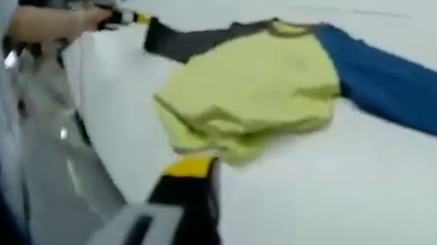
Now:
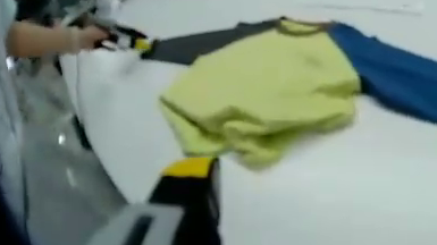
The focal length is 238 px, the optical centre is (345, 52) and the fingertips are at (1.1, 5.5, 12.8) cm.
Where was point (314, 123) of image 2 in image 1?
[292, 124]
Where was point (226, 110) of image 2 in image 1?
[211, 109]
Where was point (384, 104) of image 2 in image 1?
[361, 108]
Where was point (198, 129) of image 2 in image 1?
[186, 127]
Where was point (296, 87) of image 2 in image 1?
[279, 89]
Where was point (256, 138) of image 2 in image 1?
[236, 137]
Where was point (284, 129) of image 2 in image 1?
[262, 129]
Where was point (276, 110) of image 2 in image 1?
[257, 111]
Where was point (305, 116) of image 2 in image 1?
[284, 117]
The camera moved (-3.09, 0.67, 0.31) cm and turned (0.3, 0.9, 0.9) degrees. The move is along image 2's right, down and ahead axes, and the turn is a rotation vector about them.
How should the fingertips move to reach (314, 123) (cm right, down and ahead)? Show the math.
Same point in image 1: (292, 124)
Lens distortion: too large to triangulate
Depth ≈ 27.5 cm
Right of the camera ≈ -3.7 cm
Down from the camera ≈ 8.5 cm
Offset = (right, down, depth) − fingertips = (-3.7, 8.5, 27.5) − (1.1, 5.5, 12.8) = (-4.8, 3.0, 14.7) cm
Between the fingers? no
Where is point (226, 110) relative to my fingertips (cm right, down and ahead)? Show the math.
Same point in image 1: (211, 109)
Lens distortion: too large to triangulate
Depth ≈ 26.1 cm
Right of the camera ≈ -14.6 cm
Down from the camera ≈ 7.2 cm
Offset = (right, down, depth) − fingertips = (-14.6, 7.2, 26.1) − (1.1, 5.5, 12.8) = (-15.7, 1.7, 13.3) cm
Between the fingers? no
